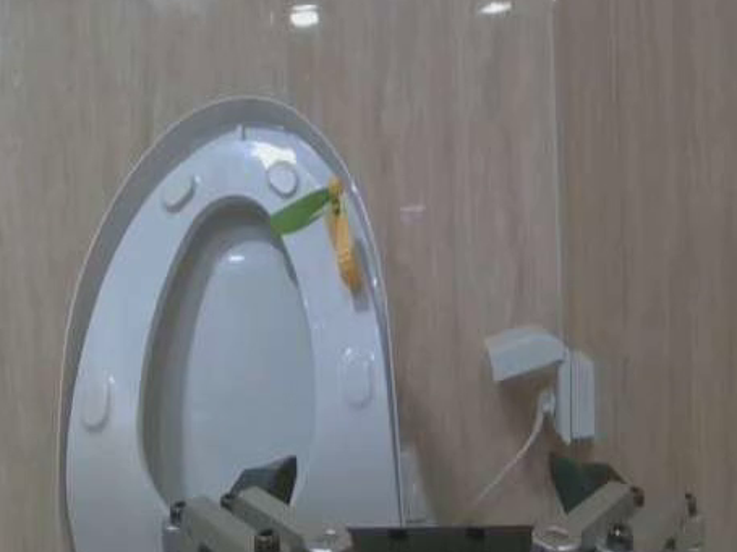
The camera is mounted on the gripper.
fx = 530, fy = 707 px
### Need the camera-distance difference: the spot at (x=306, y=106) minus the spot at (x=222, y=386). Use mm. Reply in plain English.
Relative to the camera, the spot at (x=306, y=106) is deeper than the spot at (x=222, y=386) by 276 millimeters.

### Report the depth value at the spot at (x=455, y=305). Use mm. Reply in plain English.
The range from the camera to the spot at (x=455, y=305) is 942 millimeters.

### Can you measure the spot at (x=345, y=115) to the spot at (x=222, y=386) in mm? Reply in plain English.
The Euclidean distance from the spot at (x=345, y=115) to the spot at (x=222, y=386) measures 444 millimeters.

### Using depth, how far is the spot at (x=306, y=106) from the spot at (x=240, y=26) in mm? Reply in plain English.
Measured point to point, the spot at (x=306, y=106) and the spot at (x=240, y=26) are 152 millimeters apart.

